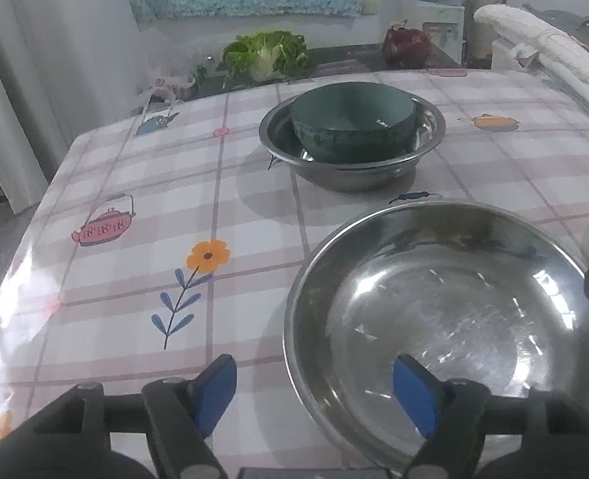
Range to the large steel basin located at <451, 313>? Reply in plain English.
I'd estimate 228 millimetres.
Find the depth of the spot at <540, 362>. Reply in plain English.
191 millimetres, roughly.
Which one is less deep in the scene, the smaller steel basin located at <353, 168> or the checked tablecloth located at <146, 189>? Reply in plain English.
That's the smaller steel basin.
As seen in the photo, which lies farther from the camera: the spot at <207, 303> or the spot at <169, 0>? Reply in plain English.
The spot at <169, 0>, I'd say.
